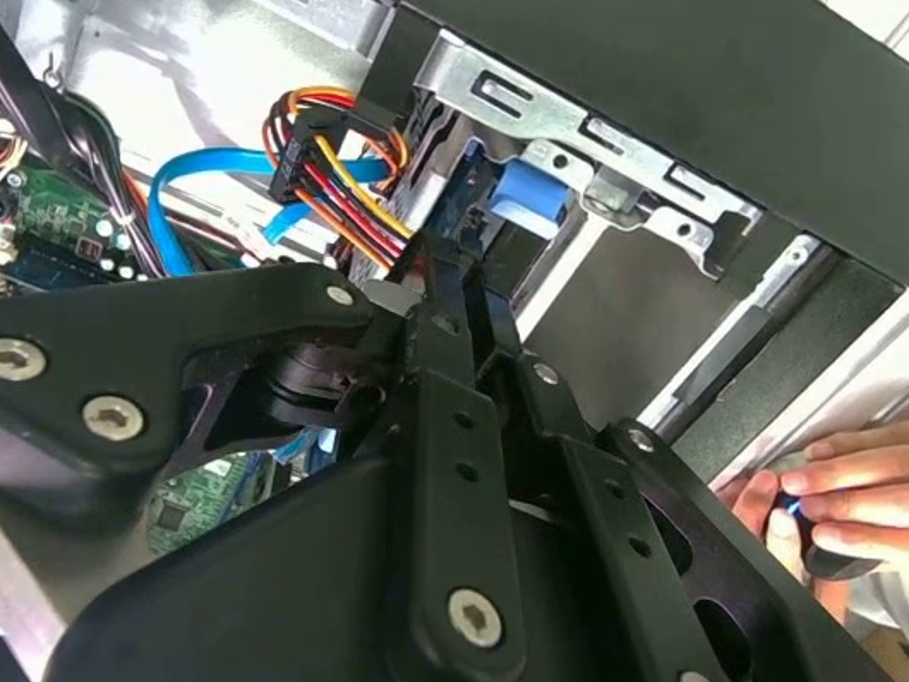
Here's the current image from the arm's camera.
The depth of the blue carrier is 0.16m.
